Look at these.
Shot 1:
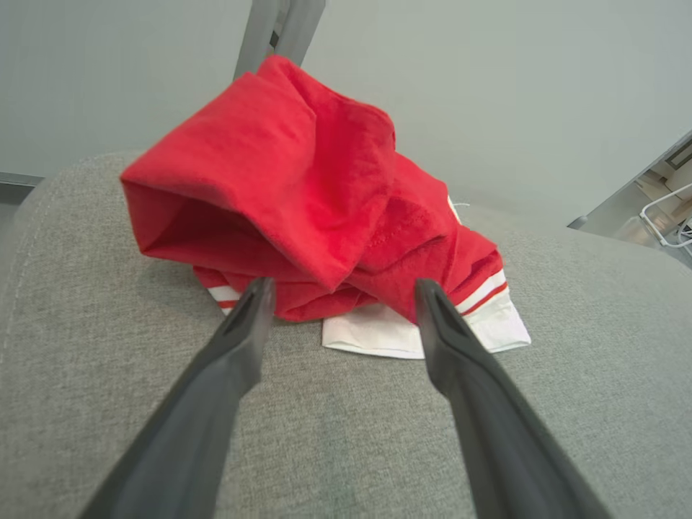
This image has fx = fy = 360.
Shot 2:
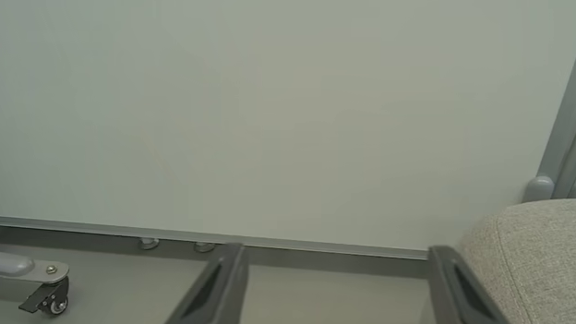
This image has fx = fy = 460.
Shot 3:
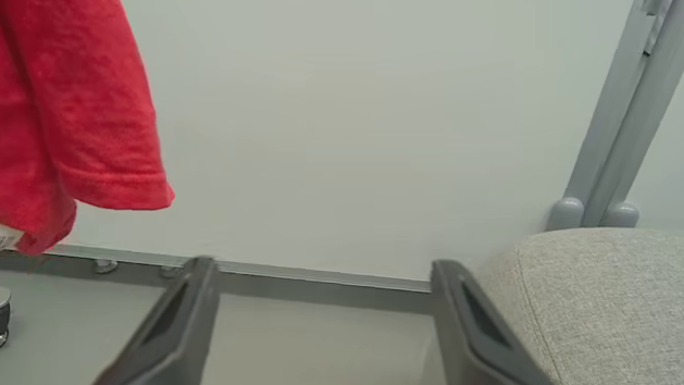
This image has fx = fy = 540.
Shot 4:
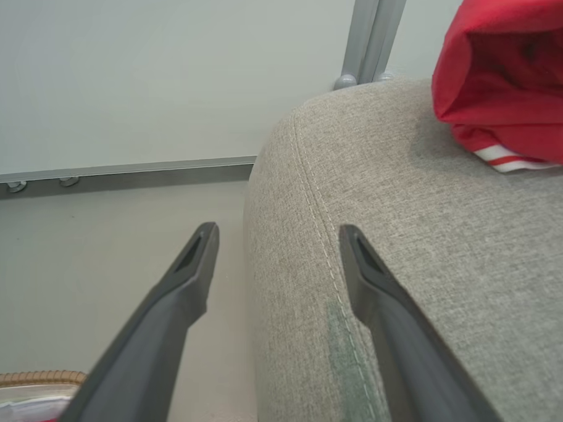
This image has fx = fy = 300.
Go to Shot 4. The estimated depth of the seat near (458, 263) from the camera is 13.3 centimetres.
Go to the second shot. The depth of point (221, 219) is 77.2 centimetres.
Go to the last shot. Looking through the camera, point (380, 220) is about 15.7 centimetres away.
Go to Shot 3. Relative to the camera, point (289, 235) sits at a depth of 74.5 centimetres.
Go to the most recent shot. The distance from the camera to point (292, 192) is 20.1 centimetres.
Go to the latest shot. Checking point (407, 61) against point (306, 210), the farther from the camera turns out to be point (407, 61).
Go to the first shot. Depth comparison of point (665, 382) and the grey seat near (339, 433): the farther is point (665, 382).
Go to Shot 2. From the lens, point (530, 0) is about 56.3 centimetres away.
